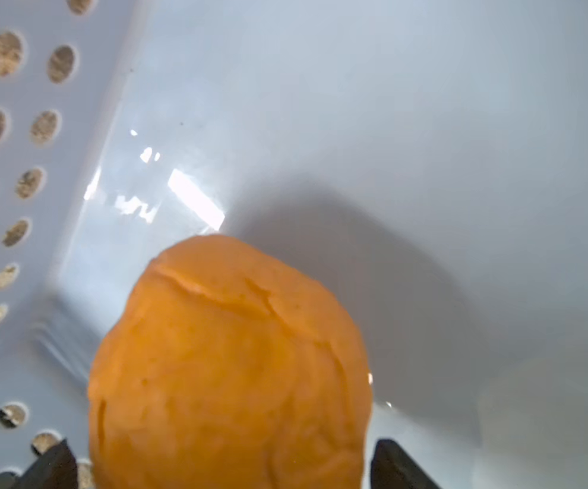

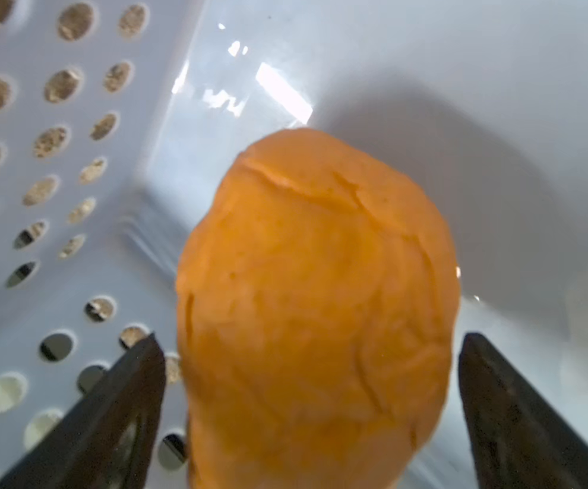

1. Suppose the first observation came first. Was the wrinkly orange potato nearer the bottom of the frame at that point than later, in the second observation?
Yes
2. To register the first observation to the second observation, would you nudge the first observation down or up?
Up
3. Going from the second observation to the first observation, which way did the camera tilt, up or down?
Up
